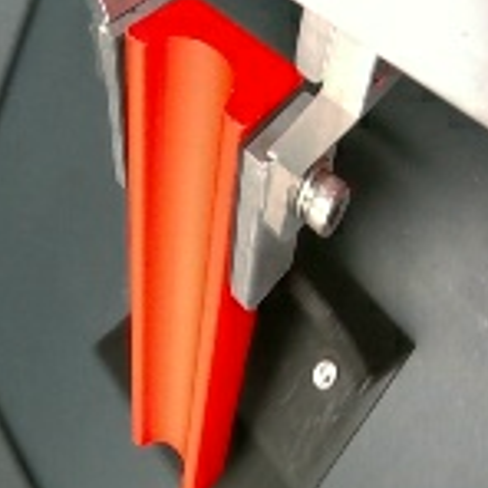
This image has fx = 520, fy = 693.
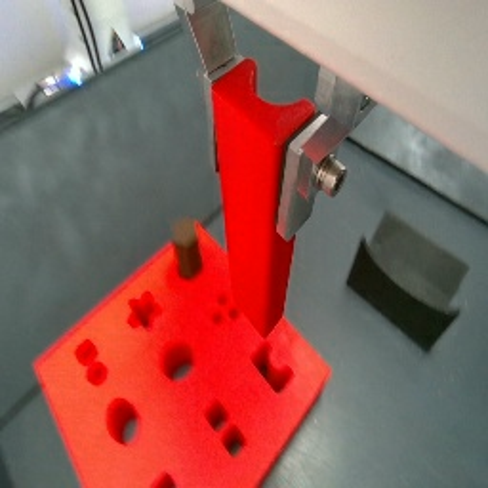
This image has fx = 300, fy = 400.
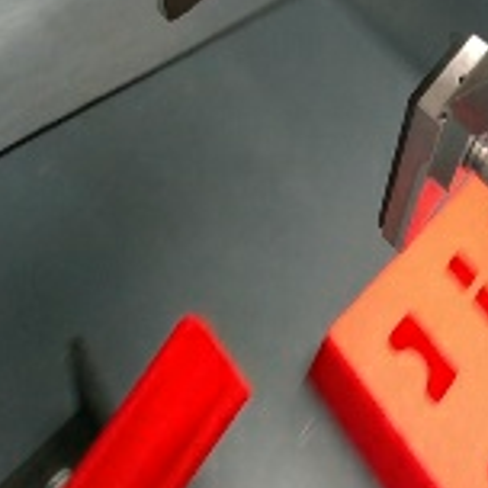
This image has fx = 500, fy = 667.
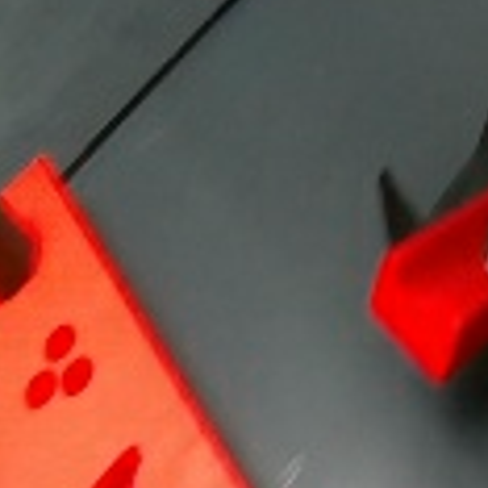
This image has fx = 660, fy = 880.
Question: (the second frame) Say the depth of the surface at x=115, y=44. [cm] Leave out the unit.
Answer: 54.3

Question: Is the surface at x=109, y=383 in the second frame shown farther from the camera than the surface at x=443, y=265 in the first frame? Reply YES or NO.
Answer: YES.

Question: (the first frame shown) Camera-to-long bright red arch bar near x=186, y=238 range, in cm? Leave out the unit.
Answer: 16.8

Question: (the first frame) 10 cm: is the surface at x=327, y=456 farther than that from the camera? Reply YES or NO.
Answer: YES.

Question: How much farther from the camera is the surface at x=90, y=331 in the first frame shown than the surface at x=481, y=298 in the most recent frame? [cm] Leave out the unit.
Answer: 7.4

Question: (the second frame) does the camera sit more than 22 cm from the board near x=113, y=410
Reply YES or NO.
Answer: YES.

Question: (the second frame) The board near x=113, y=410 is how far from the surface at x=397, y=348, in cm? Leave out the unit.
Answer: 34.4

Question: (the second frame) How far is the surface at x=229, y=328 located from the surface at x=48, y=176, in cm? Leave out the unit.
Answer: 26.3

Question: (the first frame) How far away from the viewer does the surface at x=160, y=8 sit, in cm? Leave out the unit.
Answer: 14.3

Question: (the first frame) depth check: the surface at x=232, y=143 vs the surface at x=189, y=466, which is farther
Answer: surface at x=189, y=466

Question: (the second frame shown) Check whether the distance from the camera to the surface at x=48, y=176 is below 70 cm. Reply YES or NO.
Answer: YES.

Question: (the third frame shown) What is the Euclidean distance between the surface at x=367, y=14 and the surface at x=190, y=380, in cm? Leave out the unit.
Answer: 43.2

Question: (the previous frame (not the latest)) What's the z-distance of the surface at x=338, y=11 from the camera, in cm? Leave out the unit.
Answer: 55.8

